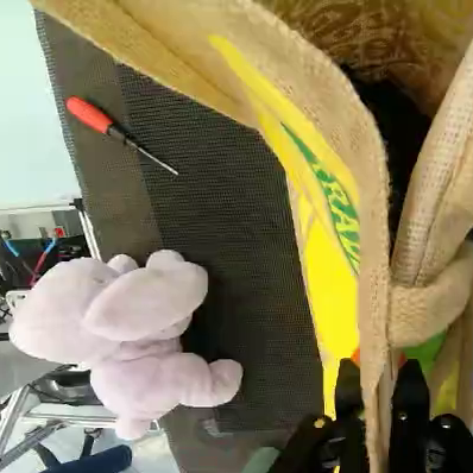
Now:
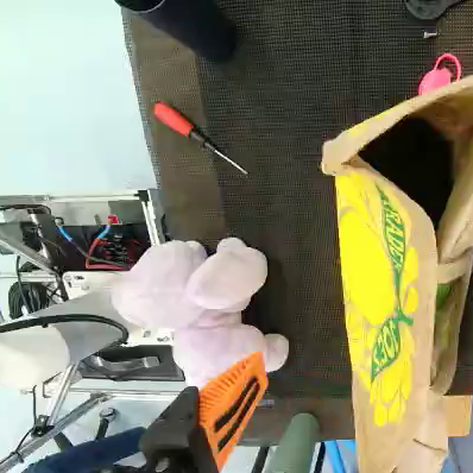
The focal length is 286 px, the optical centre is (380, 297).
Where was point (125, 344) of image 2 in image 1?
[75, 368]
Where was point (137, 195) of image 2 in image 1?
[72, 204]
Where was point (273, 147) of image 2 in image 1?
[207, 142]
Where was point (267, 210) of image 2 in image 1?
[206, 217]
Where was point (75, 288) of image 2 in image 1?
[18, 308]
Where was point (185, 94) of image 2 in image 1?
[103, 86]
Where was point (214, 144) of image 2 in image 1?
[138, 141]
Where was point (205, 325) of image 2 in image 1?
[126, 356]
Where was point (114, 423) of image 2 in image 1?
[99, 441]
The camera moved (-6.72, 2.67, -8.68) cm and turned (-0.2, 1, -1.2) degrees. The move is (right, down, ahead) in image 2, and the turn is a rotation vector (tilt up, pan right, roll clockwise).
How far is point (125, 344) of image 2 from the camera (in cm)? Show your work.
Same point in image 1: (75, 368)
Lens distortion: too large to triangulate
Depth ≈ 71.0 cm
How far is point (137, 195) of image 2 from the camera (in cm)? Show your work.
Same point in image 1: (72, 204)
Lens distortion: too large to triangulate
Depth ≈ 60.0 cm
